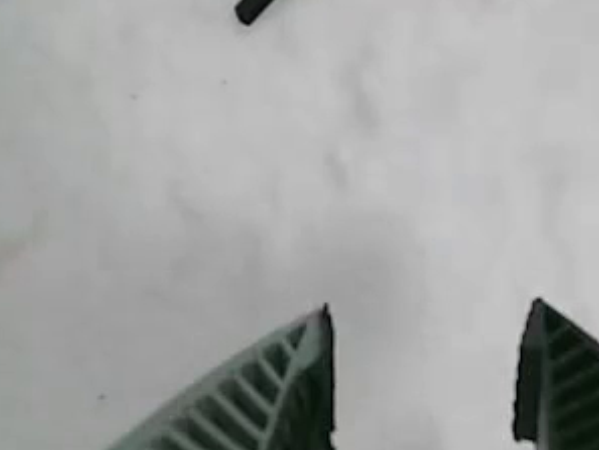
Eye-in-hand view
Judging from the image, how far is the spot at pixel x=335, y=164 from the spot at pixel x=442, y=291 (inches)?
Roughly 1.1 in.

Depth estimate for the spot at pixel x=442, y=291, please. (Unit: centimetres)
About 14.7 cm from the camera.

